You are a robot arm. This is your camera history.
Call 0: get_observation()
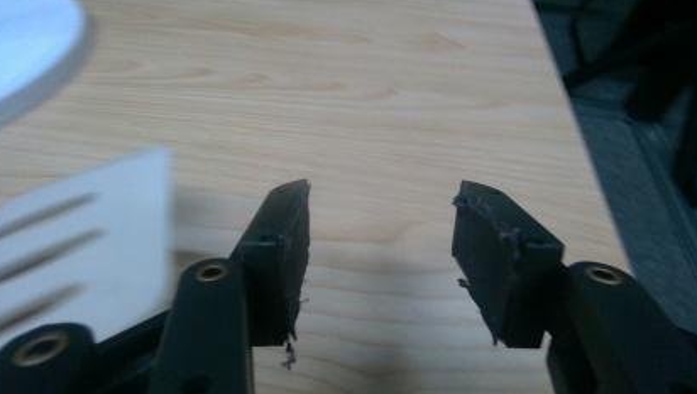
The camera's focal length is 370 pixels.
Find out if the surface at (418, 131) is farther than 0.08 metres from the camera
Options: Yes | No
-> Yes
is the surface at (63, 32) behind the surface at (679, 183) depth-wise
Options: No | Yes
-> No
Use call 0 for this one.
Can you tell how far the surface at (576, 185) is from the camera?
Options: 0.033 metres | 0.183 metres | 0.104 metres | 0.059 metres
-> 0.183 metres
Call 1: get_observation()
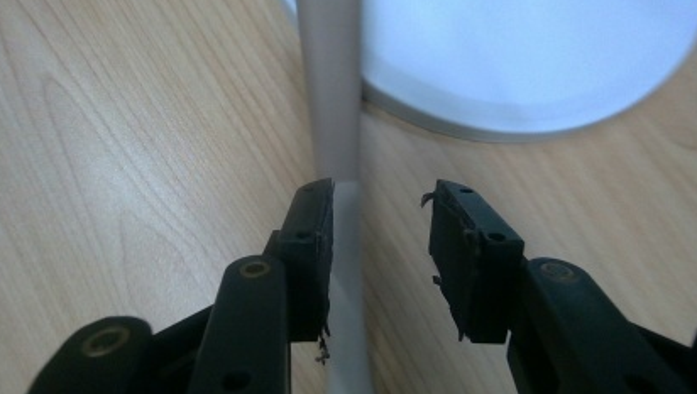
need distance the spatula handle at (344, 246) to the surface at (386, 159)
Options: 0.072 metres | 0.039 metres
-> 0.039 metres
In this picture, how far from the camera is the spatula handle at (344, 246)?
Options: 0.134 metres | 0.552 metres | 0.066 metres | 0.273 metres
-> 0.134 metres
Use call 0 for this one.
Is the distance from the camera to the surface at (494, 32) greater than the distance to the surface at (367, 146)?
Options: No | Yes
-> Yes
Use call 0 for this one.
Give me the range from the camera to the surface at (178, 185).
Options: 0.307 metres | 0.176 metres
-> 0.176 metres
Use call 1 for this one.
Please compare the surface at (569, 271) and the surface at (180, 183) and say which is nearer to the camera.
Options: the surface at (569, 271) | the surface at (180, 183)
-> the surface at (569, 271)
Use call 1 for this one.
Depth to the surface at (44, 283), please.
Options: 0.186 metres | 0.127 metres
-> 0.127 metres
